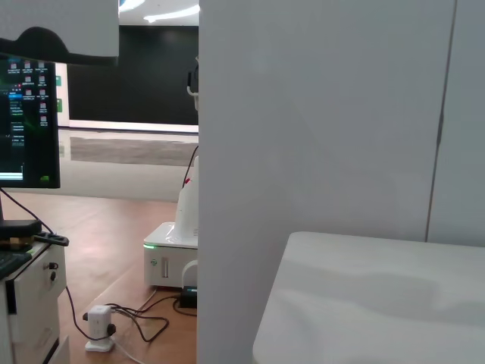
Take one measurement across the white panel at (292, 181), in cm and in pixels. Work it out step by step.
Actual span ≈ 38.3 cm
Opposite edges: (201, 181), (431, 182)
Apparent span = sqrt((431 - 201)^2 + (182 - 181)^2) = 230 px
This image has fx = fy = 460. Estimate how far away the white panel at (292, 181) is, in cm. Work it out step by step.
Depth = focal length * actual span / apparent span = 460 * 38.3 / 230 = 76.6 cm
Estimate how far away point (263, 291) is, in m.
0.836
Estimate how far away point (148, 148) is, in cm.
650.1
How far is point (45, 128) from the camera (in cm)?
113.1
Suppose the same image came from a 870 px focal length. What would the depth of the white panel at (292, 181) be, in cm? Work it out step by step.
Depth = focal length * actual span / apparent span = 870 * 38.3 / 230 = 144.9 cm
